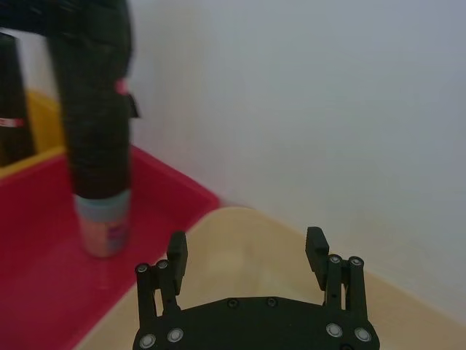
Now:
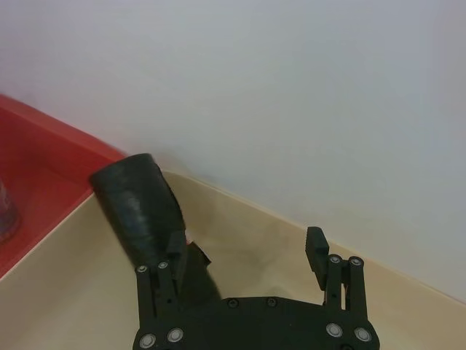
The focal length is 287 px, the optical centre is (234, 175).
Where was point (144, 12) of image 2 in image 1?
[261, 99]
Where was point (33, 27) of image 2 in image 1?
[170, 100]
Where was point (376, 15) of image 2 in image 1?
[429, 118]
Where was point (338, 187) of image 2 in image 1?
[394, 235]
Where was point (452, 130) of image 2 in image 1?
out of view
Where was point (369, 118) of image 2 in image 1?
[422, 184]
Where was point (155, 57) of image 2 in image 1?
[261, 128]
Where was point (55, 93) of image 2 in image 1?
[169, 146]
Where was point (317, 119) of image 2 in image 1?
[381, 182]
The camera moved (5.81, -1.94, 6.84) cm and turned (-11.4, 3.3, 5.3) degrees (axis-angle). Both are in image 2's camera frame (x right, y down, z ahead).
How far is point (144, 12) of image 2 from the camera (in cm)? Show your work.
Same point in image 1: (261, 99)
Lens distortion: small
Without the rotation = (261, 99) rotated by (11.4, -3.3, -5.3) degrees = (235, 32)
Shift in x = 235 - 144 = 91 px
Pixels from centre = 235 - 234 = 1 px
Depth = (focal length × move right - pixels from centre × move ahead) / shift = (287 × 5.81 - 1 × 6.84) / 91 = (1667.47 - 6.84) / 91 = 1660.63 / 91 = 18.2 cm
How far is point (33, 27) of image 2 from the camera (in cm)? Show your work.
Same point in image 1: (170, 100)
Lens distortion: small
Without the rotation = (170, 100) rotated by (11.4, -3.3, -5.3) degrees = (137, 41)
Shift in x = 137 - 33 = 104 px
Pixels from centre = 137 - 234 = -97 px
Depth = (focal length × move right - pixels from centre × move ahead) / shift = (287 × 5.81 - (-97) × 6.84) / 104 = (1667.47 - (-663.48)) / 104 = 2330.95 / 104 = 22.4 cm
